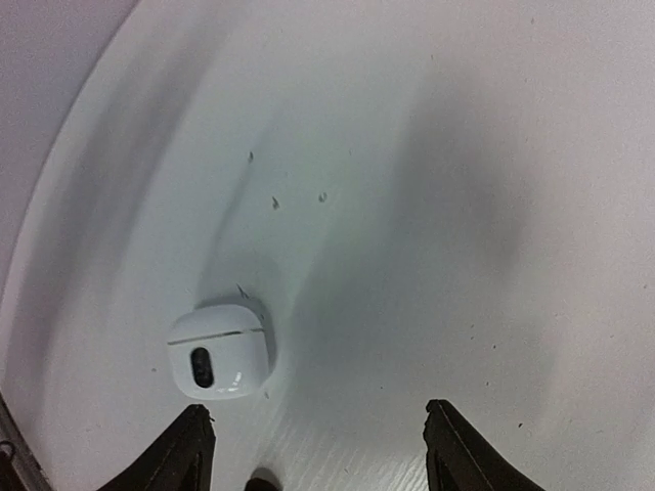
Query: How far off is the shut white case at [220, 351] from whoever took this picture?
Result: About 14.8 cm.
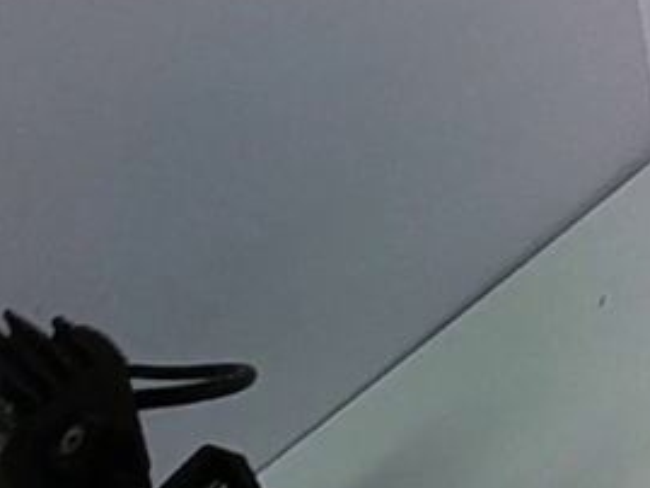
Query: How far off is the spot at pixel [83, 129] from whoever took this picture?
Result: About 49.6 cm.
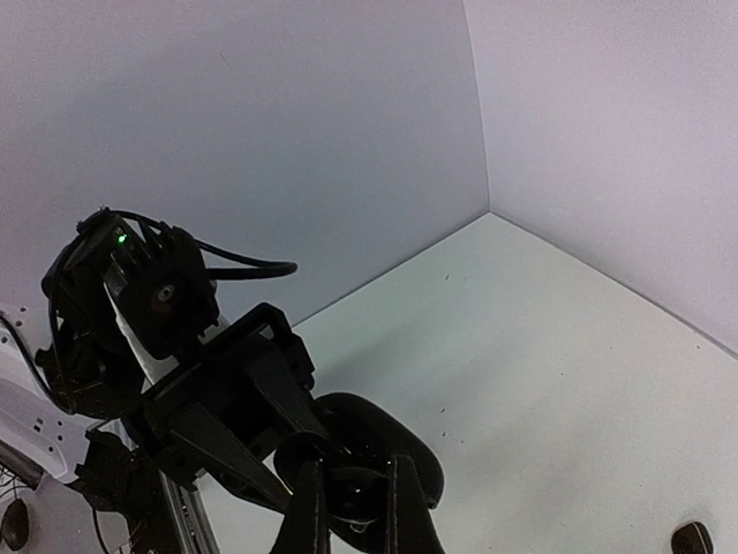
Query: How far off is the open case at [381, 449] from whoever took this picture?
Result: About 12.2 cm.
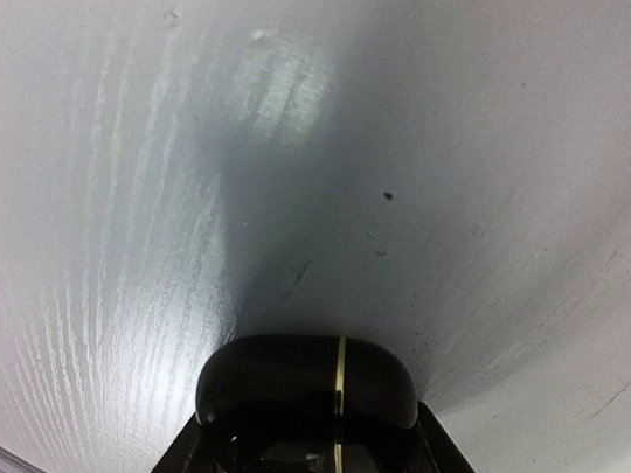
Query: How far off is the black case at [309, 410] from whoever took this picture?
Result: About 7.1 cm.
